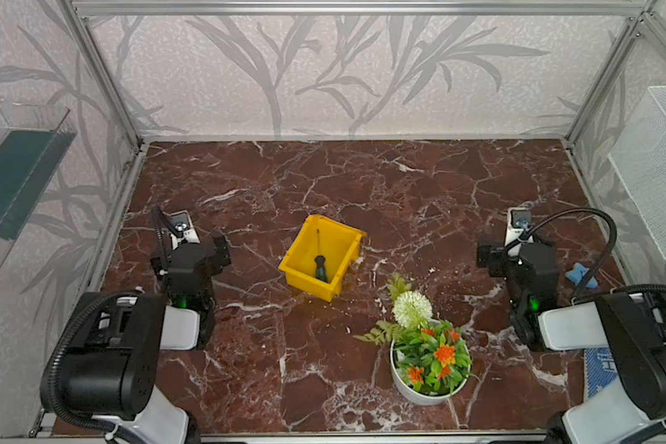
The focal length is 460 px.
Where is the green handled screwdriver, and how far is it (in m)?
(321, 271), 0.960 m
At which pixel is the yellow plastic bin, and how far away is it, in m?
(314, 267), 0.982 m
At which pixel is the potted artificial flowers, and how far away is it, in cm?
(433, 358), 68.2 cm
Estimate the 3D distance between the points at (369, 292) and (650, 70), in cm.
76.5
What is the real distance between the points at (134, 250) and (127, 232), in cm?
4.8
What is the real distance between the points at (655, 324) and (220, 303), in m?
0.735
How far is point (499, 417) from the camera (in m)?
0.812
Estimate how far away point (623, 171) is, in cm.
90.3
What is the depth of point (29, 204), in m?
0.687
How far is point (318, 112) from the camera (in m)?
1.216
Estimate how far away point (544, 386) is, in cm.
84.0
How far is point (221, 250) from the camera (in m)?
0.890
